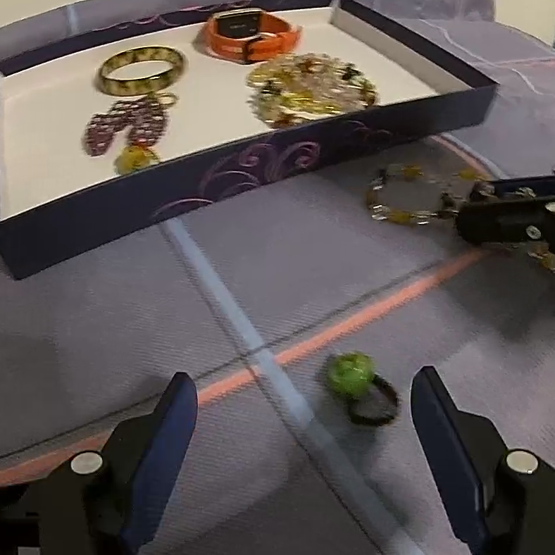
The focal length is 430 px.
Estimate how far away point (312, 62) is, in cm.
24.6
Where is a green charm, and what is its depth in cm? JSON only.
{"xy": [353, 370], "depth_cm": 13.6}
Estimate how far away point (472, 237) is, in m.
0.186
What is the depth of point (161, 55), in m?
0.276
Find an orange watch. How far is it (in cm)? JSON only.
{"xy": [247, 27], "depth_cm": 30.7}
